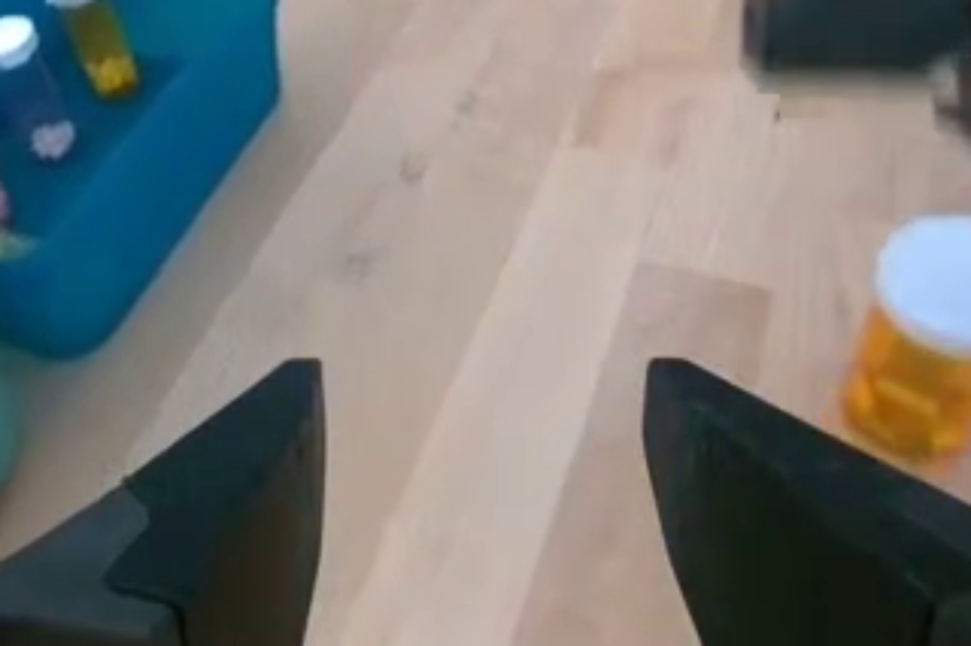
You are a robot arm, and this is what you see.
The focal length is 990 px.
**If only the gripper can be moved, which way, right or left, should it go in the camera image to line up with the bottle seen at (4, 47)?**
left

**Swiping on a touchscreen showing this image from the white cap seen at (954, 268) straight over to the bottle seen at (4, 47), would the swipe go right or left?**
left

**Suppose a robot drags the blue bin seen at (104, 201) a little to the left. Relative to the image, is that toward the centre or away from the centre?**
away from the centre

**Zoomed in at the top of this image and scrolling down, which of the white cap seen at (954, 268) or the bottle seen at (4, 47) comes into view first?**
the bottle

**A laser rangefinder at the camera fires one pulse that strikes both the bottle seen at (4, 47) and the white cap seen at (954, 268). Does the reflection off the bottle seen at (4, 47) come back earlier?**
no

